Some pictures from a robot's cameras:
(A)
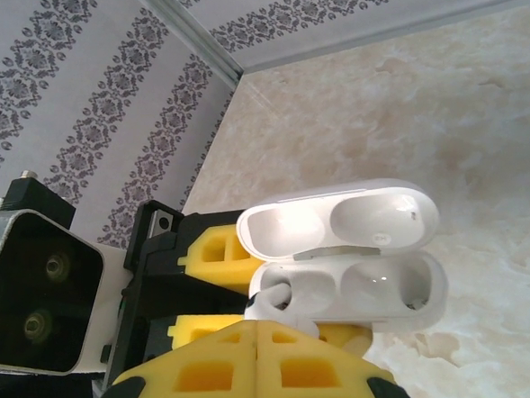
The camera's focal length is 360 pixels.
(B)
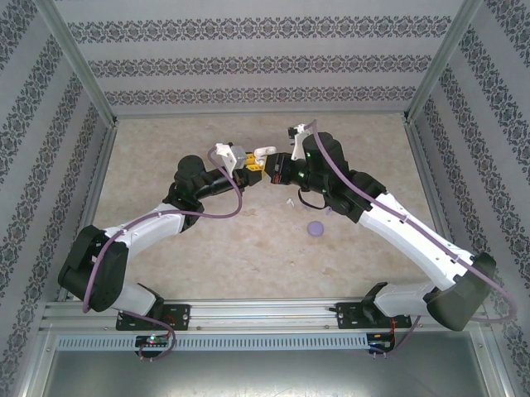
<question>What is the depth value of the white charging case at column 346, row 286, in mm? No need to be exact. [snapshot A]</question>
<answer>107 mm</answer>
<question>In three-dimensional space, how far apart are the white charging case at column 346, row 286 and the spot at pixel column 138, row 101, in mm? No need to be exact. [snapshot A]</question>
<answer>706 mm</answer>
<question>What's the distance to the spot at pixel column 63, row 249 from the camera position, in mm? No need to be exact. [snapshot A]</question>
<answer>111 mm</answer>
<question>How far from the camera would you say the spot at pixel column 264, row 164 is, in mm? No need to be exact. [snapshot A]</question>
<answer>625 mm</answer>
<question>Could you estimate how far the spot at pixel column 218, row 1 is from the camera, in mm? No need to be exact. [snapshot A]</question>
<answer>681 mm</answer>
